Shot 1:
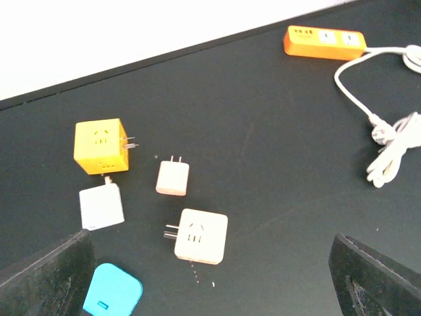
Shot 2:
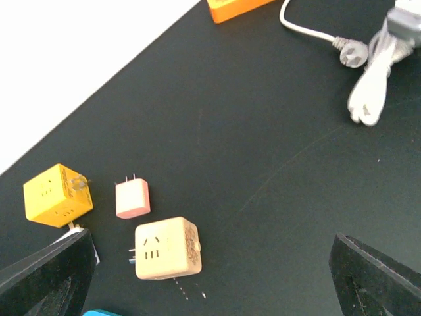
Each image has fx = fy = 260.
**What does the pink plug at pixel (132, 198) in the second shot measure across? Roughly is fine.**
5 centimeters

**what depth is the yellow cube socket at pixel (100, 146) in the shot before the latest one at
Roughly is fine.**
35 centimeters

